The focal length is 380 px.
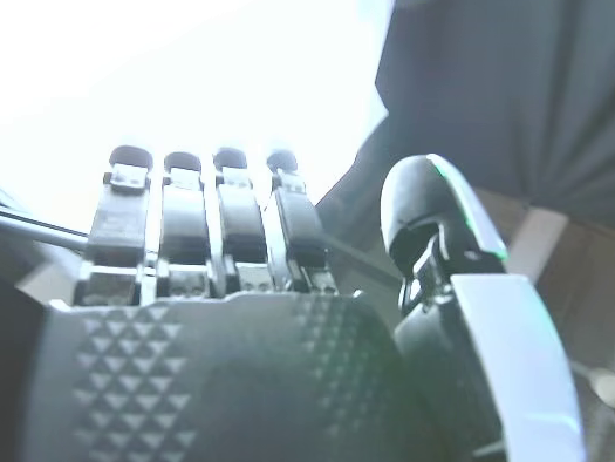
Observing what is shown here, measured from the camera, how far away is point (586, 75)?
0.645 m

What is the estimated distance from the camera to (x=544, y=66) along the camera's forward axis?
0.661 metres

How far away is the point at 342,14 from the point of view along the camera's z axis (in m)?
0.482

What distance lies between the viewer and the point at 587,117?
2.303ft

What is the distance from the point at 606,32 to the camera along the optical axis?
583 mm

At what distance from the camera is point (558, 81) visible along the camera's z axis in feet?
2.203
